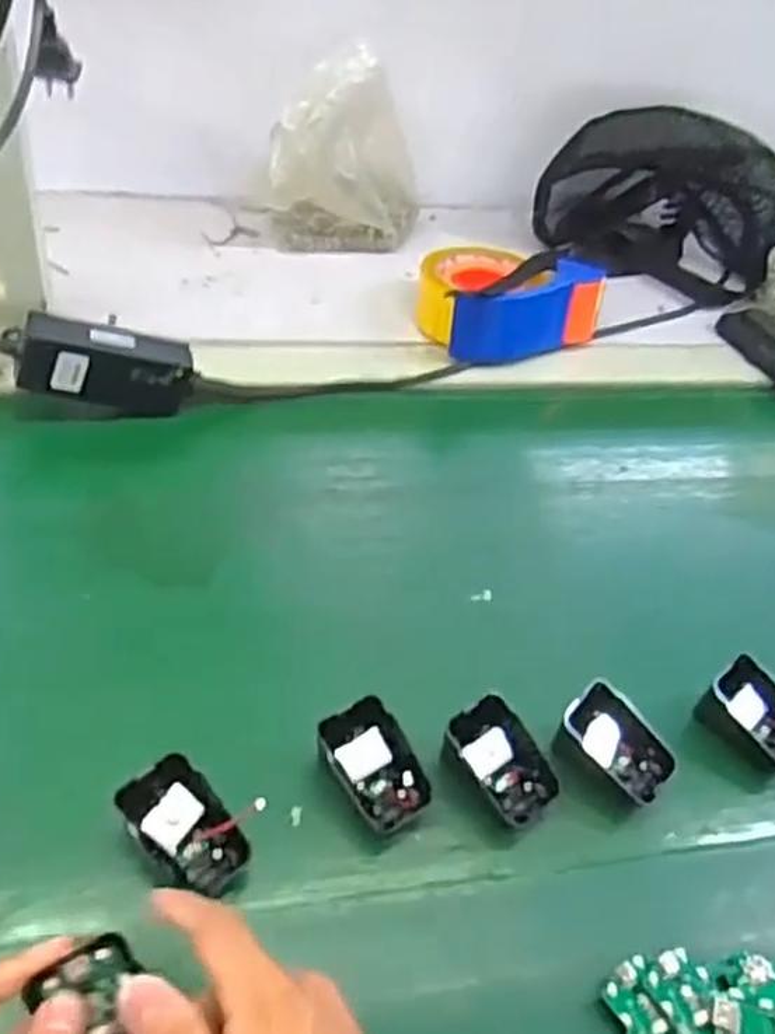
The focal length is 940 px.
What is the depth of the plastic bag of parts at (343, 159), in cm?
84.8
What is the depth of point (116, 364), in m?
0.659
